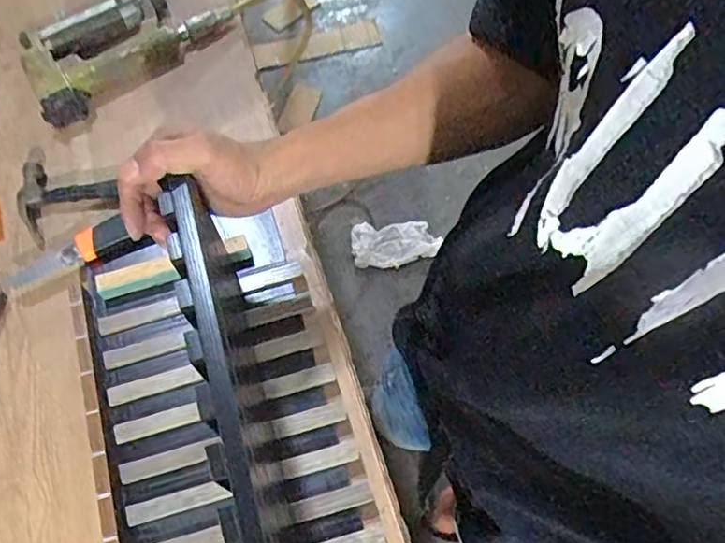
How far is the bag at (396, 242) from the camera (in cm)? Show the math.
Edge pixels: (350, 244), (442, 242)
True size ~ 26.4 cm
Size in the image = sqrt((442 - 350)**2 + (244 - 242)**2) = 92 px
Focal length ~ 600 px
Distance = focal length * true size / size in the image = 600 * 26.4 / 92 = 172.2 cm
